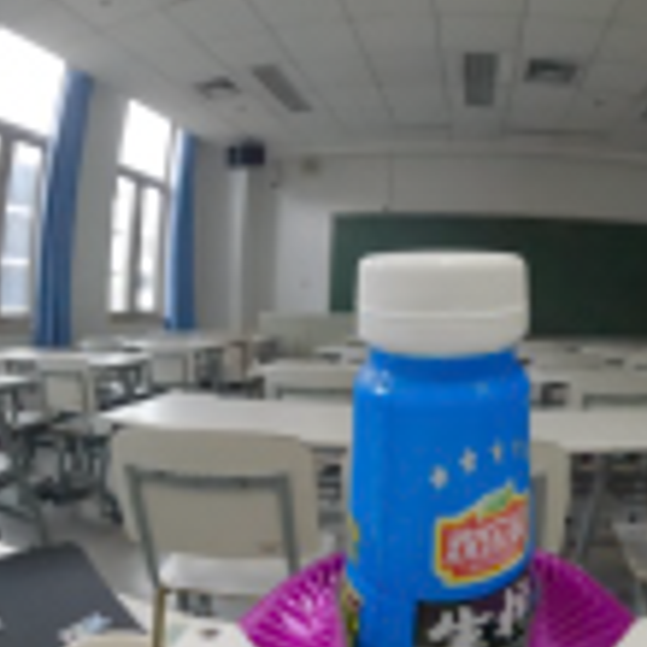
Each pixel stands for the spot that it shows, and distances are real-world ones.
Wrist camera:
| point-to-point distance pixel 114,385–pixel 91,108 | 303cm. |
| depth of the dark green chalkboard @ 555,279 | 576cm. |
